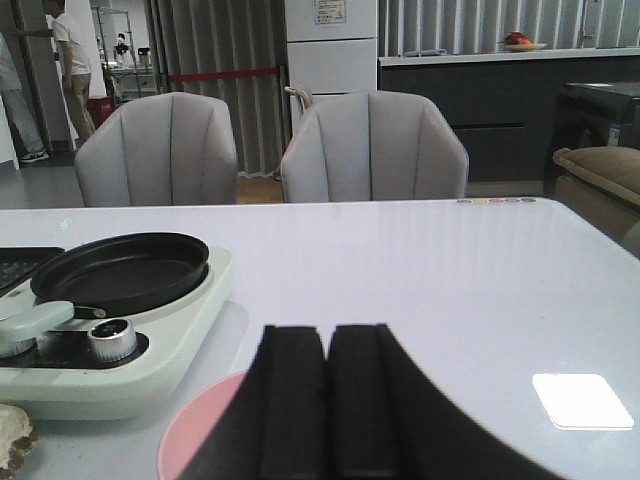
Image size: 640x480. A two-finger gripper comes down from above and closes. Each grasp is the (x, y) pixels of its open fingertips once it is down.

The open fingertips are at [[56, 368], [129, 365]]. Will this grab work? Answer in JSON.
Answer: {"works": false, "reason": "misses"}

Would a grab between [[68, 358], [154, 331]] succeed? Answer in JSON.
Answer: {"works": true}

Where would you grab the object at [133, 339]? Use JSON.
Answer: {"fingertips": [[81, 344], [146, 344]]}

